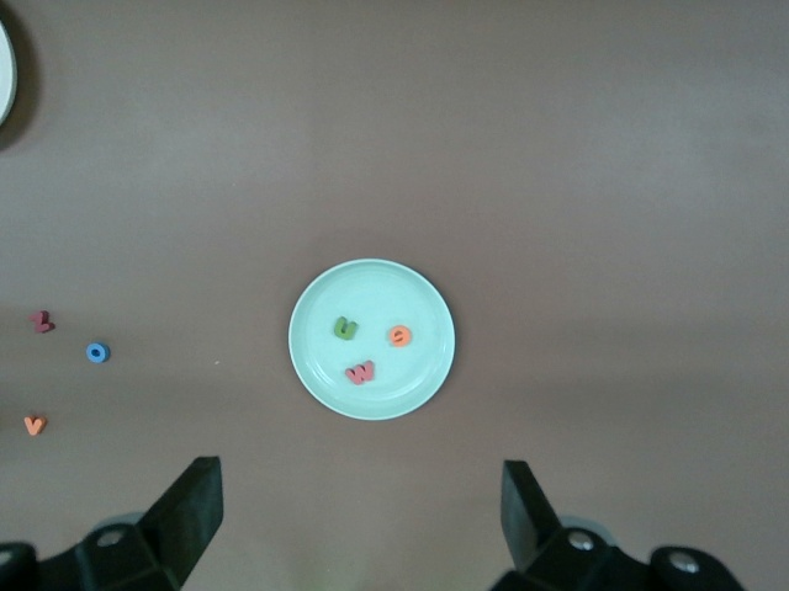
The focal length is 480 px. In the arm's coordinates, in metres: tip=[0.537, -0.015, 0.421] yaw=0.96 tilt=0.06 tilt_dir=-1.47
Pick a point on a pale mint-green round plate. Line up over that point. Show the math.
Pale mint-green round plate: pixel (379, 294)
Going straight down, the gripper lands at: (399, 294)
Offset right in the picture ≈ -0.024 m
Offset up in the picture ≈ -0.001 m
Picture right, in the arm's axes = (cos(yaw), sin(yaw)) = (cos(0.96), sin(0.96)) = (0.574, 0.819)
Picture up, in the arm's axes = (-sin(yaw), cos(yaw)) = (-0.819, 0.574)
Move = offset right × picture right + offset up × picture up = -0.024 × (0.574, 0.819) + (-0.001) × (-0.819, 0.574) = (-0.013, -0.020) m
Target = tip + move = (0.537, -0.015) + (-0.013, -0.020) = (0.524, -0.035) m
Distance to move = √((-0.013)² + (-0.020)²) = 0.024 m
Lined up already (within 0.02 m)? 0.024 ≥ 0.02, so no
